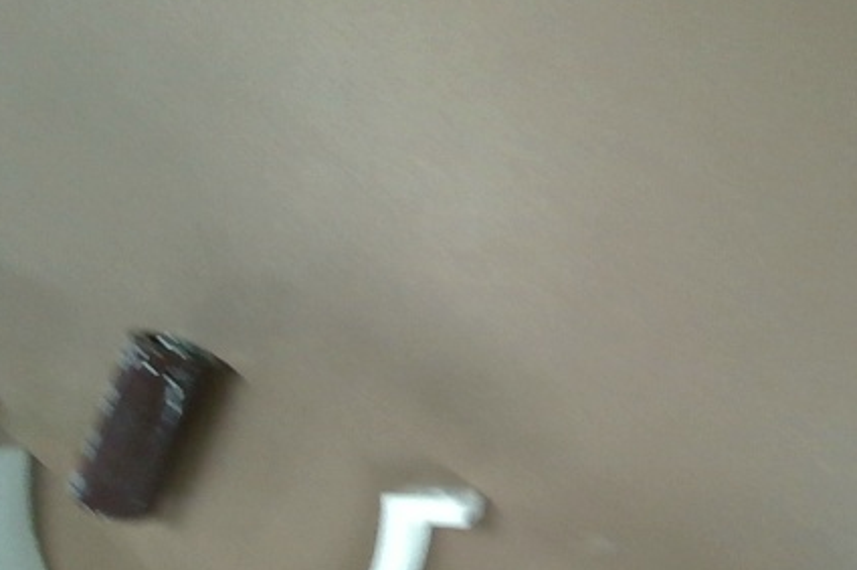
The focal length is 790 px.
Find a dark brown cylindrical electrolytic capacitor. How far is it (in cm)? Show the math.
Pixel: (164, 370)
Edge pixels: (97, 509), (182, 340)
Span in the image = sqrt((182 - 97)^2 + (509 - 340)^2) = 189 px
True span ≈ 6.4 cm
Distance from the camera = focal length * true span / span in the image = 790 * 6.4 / 189 = 26.8 cm
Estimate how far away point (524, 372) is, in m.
0.27
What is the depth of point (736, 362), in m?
0.26
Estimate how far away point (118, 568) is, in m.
0.29
